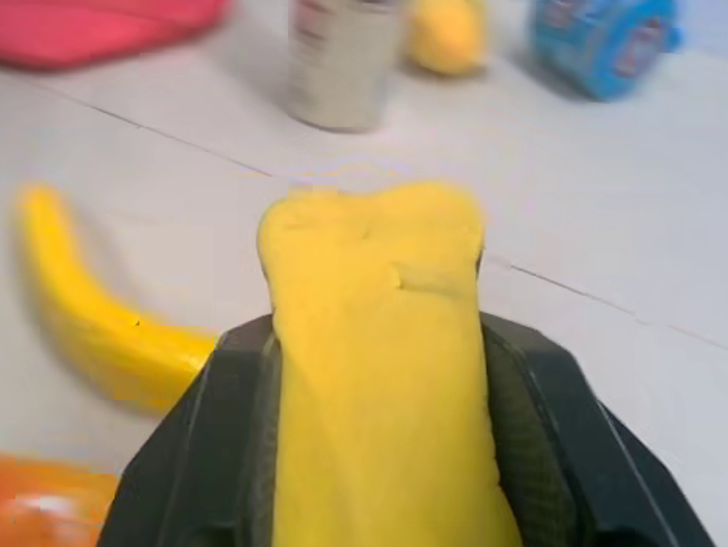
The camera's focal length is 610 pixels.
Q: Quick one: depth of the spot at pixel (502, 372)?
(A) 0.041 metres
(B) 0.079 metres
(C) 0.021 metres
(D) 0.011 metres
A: B
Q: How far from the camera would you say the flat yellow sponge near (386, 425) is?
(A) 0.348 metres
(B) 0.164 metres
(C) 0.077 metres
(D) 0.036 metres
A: C
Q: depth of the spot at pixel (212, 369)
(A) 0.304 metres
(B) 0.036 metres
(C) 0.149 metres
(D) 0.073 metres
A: D
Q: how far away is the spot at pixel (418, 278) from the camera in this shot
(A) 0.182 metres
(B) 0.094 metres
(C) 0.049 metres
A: B
